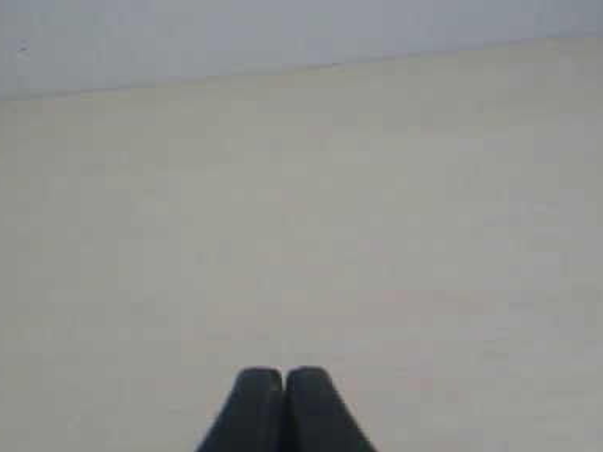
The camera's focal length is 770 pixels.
Which object, the point at 202,400 or the point at 63,307, has more distance to the camera? Tell me briefly.
Answer:
I'd go with the point at 63,307.
Which object, the point at 446,207 or the point at 540,421, has more distance to the camera? Tell me briefly.
Answer:
I'd go with the point at 446,207.
Which object, the point at 526,224 or the point at 194,41, has more distance to the camera? Tell me briefly.
Answer:
I'd go with the point at 194,41.
